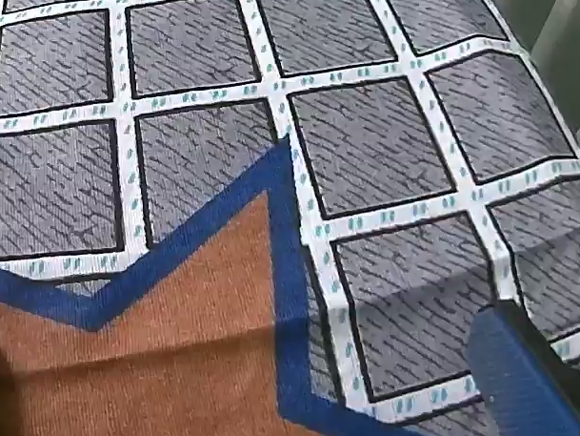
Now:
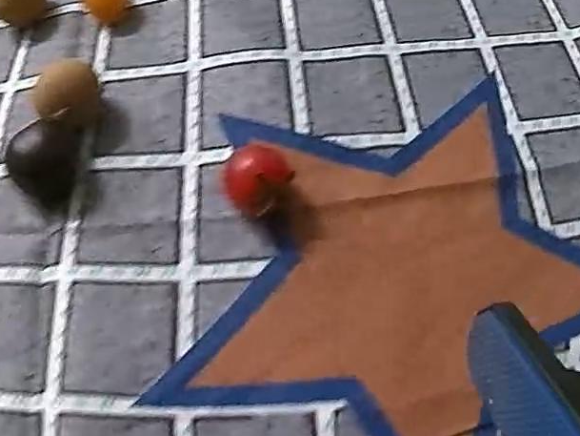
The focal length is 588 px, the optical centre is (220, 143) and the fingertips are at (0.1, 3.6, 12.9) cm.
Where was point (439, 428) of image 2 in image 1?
out of view
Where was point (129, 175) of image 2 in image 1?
out of view
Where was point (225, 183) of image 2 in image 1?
out of view
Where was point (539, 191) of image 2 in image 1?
[350, 343]
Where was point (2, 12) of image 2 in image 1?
out of view
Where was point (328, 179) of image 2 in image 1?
out of view
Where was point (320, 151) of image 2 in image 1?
out of view
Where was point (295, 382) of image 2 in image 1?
out of view
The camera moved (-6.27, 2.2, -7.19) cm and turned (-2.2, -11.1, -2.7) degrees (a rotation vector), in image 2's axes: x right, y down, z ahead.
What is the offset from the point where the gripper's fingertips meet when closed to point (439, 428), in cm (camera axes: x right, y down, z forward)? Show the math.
Same point in image 1: out of view, so can't triangulate
Depth by eye ≈ 14.1 cm
Right of the camera ≈ 6.1 cm
Down from the camera ≈ 7.9 cm
Offset = (right, down, depth) - fingertips = (6.1, 7.9, 14.1) - (0.1, 3.6, 12.9) = (6.0, 4.3, 1.2) cm
Between the fingers? no
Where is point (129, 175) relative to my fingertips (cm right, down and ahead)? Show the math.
Same point in image 1: out of view, so can't triangulate
Depth by eye ≈ 20.4 cm
Right of the camera = (x - centre x) · depth / focal length = (129 - 220) · 20.4 / 588 = -3.2 cm
Down from the camera = (y - centre y) · depth / focal length = (175 - 143) · 20.4 / 588 = 1.1 cm
Offset = (right, down, depth) - fingertips = (-3.2, 1.1, 20.4) - (0.1, 3.6, 12.9) = (-3.3, -2.5, 7.5) cm
Between the fingers? no
